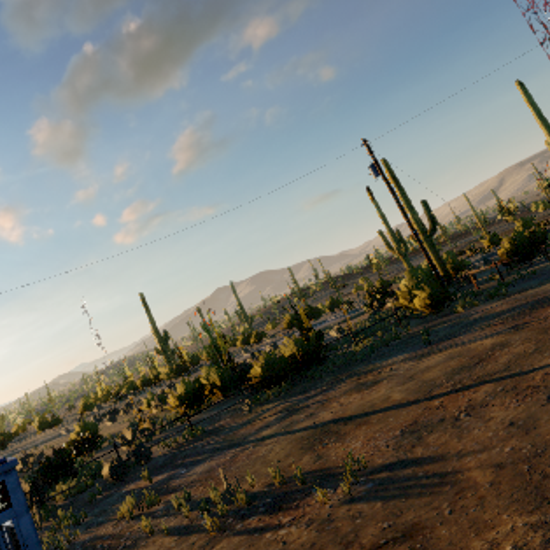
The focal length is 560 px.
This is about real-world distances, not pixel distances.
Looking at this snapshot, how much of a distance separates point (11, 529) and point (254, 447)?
11656 millimetres

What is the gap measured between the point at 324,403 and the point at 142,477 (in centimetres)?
537

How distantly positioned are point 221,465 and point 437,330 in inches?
411

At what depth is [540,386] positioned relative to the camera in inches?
409

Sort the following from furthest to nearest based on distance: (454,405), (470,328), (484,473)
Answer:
1. (470,328)
2. (454,405)
3. (484,473)

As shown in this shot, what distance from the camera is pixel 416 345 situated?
1996 cm

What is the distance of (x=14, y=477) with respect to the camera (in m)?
3.30

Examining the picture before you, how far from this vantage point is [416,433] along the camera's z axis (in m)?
10.6

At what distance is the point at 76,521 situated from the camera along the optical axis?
1417cm

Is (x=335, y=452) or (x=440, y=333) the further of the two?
(x=440, y=333)

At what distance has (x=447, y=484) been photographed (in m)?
8.07

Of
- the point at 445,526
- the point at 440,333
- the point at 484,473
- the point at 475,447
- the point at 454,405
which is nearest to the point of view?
the point at 445,526

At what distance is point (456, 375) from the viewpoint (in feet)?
44.7

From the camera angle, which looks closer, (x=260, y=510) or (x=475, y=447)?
(x=475, y=447)

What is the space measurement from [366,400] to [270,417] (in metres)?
4.10

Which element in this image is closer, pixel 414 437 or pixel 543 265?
pixel 414 437

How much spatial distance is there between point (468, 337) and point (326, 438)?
685 cm

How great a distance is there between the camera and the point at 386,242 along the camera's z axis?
49.8 metres

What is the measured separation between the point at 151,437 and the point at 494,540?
62.4 feet

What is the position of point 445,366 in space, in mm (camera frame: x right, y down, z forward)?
(4086, 2182, 14977)

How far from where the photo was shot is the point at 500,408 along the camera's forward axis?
1001 cm

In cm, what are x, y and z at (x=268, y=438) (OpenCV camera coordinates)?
(-29, 411, 1508)

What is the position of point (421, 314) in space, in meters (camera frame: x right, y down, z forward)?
(6.33, 1.62, 26.68)
